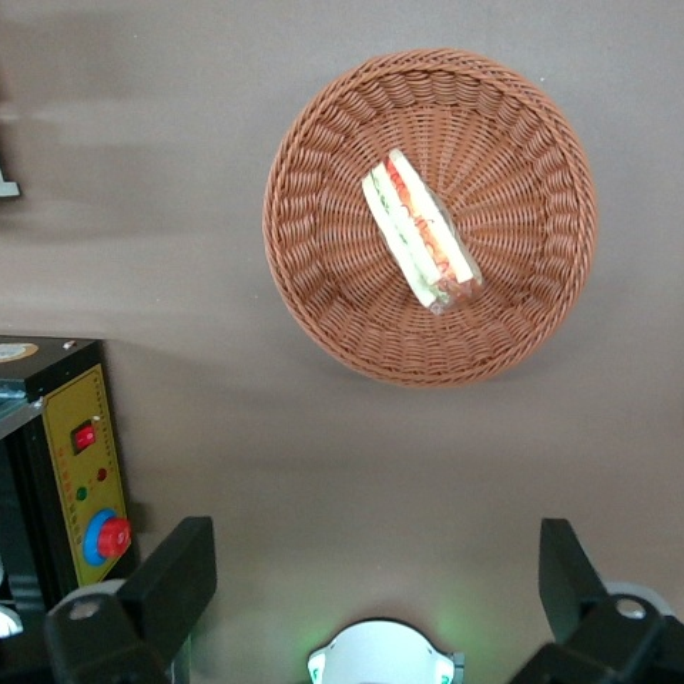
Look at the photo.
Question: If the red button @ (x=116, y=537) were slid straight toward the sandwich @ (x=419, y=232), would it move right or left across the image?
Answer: right

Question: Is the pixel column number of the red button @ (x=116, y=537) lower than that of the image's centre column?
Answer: yes

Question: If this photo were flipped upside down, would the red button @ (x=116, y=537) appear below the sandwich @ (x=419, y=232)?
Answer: no

